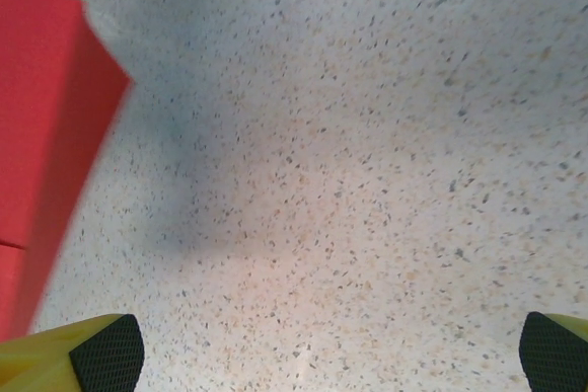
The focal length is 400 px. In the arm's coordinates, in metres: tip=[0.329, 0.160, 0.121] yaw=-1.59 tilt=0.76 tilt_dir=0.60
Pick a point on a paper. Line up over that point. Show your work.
Paper: pixel (40, 143)
Spot straight below the gripper: (445, 286)
Offset right in the picture: about -0.117 m
Offset up in the picture: about 0.059 m
Picture right, in the arm's axes = (cos(yaw), sin(yaw)) = (cos(-1.59), sin(-1.59)) = (-0.019, -1.000)
Picture up, in the arm's axes = (-sin(yaw), cos(yaw)) = (1.000, -0.019)
Move = offset right * picture right + offset up * picture up = -0.117 * (-0.019, -1.000) + 0.059 * (1.000, -0.019) = (0.061, 0.116) m
Target = tip + move = (0.329, 0.160) + (0.061, 0.116) = (0.390, 0.276) m
Distance to move = sqrt(0.061^2 + 0.116^2) = 0.131 m
Already lined up (within 0.02 m)? 0.131 >= 0.02, so no
